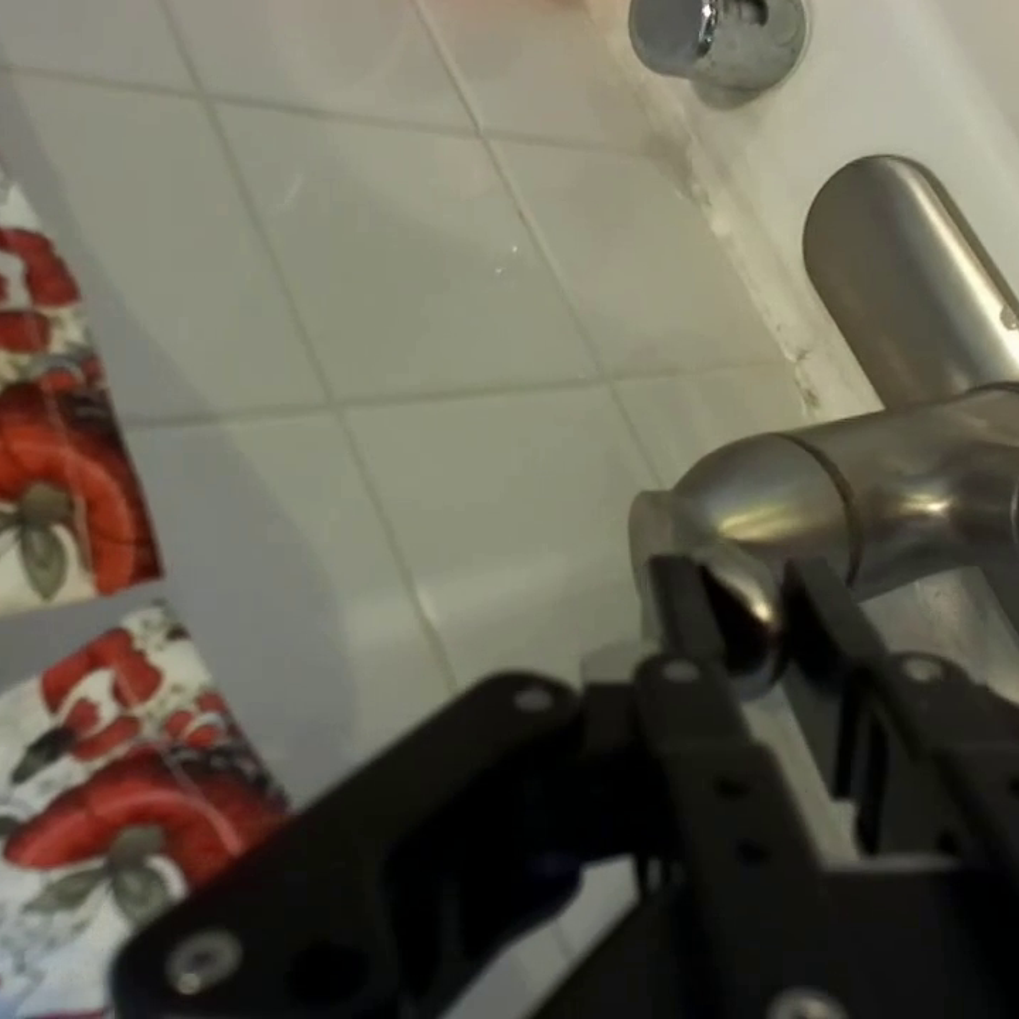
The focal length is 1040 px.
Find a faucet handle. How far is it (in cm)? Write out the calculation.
Location: (722, 44)
Opposite edges: (633, 45), (803, 45)
Apparent span = 803 − 633 = 170 px
Actual span ≈ 7.0 cm
Depth = focal length × actual span ÷ apparent span = 1040 × 7.0 ÷ 170 = 42.8 cm
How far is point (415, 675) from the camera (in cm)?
26.3
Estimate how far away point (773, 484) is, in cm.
25.6
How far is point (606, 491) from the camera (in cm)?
33.6
